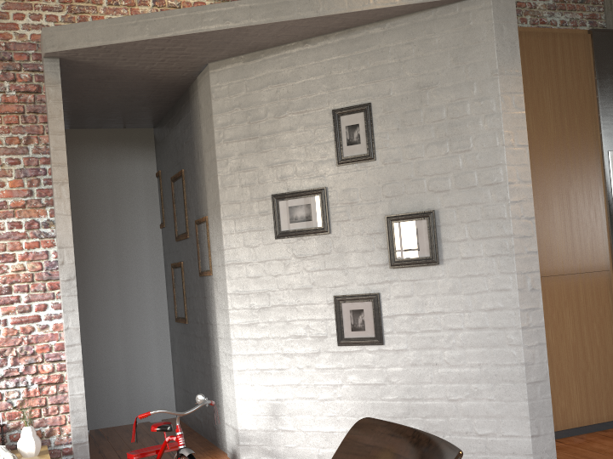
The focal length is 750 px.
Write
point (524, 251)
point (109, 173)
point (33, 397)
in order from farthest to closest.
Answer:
point (109, 173)
point (33, 397)
point (524, 251)

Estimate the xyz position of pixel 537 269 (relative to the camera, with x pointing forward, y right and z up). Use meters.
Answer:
(4.60, 1.40, -0.25)

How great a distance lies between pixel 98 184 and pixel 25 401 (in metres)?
2.96

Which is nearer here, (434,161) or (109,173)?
(434,161)

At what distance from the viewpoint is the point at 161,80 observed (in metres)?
5.93

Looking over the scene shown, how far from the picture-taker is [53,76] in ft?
16.7

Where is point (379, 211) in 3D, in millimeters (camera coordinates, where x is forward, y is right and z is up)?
(4937, 473, 118)

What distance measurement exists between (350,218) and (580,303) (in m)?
1.93

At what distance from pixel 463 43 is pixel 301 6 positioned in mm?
1030

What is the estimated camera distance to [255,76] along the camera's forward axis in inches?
211

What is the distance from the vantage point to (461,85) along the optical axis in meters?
4.71

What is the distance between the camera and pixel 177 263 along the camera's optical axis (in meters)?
6.98

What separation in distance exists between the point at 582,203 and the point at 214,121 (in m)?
2.80

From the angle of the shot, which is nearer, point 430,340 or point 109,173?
point 430,340

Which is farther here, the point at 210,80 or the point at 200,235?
the point at 200,235

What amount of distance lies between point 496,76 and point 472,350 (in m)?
1.68

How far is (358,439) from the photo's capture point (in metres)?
2.82

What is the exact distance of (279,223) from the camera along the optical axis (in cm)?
526

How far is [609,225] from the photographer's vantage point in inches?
227

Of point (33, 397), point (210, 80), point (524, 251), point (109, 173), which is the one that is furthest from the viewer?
point (109, 173)

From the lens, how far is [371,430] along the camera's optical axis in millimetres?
2810

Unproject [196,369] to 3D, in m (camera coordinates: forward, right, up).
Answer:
(6.60, -0.97, -1.24)

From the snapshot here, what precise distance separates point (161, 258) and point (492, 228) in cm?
399
